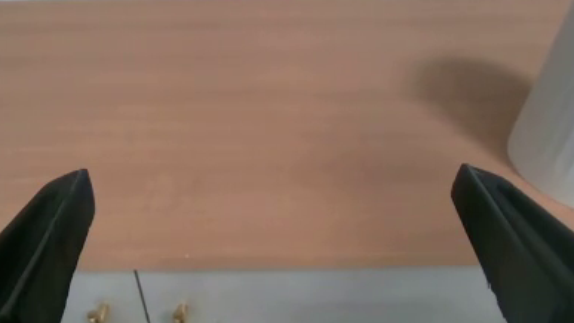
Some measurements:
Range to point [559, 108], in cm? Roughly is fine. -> 46 cm
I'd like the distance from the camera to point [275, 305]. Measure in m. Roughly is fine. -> 0.45 m
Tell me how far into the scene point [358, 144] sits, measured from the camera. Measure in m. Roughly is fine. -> 0.53 m
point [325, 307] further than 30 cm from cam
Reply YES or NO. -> YES
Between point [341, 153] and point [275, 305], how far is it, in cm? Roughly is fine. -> 17 cm
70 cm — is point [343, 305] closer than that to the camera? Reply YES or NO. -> YES
